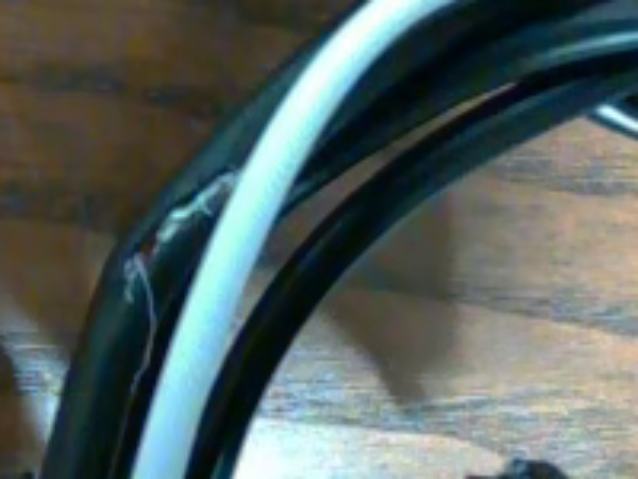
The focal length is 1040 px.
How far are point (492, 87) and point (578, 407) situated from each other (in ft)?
0.153

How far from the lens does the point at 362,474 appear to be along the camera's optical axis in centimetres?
11.3

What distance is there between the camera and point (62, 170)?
93 millimetres

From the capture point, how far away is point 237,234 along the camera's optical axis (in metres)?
0.077

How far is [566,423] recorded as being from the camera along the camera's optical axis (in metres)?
0.120

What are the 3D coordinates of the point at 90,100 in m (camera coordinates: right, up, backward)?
(-0.021, 0.013, -0.092)

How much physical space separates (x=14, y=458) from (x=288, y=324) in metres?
0.031

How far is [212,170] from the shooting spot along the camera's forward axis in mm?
86

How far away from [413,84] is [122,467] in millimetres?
40

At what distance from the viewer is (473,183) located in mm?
107

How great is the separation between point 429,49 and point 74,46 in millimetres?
31

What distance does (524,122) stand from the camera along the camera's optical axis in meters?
0.091

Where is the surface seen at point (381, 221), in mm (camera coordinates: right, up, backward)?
(5, 2, -90)

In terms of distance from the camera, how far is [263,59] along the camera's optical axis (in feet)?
0.313

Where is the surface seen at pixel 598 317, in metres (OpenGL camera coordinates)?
(0.030, -0.008, -0.117)

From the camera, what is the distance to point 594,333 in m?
0.117
